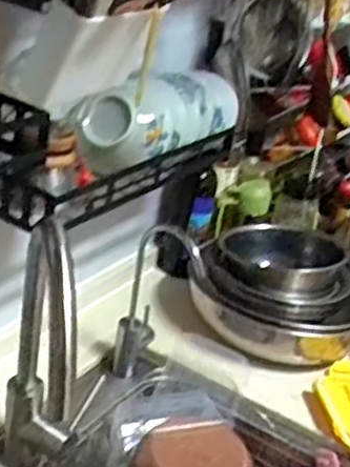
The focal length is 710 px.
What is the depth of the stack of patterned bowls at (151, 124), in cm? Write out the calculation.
Endpoints: (77, 148), (234, 89)
Real size ~ 23.6 cm
Apparent size = sqrt((234 - 77)**2 + (148 - 89)**2) = 168 px
Depth = focal length * real size / apparent size = 710 * 23.6 / 168 = 99.7 cm
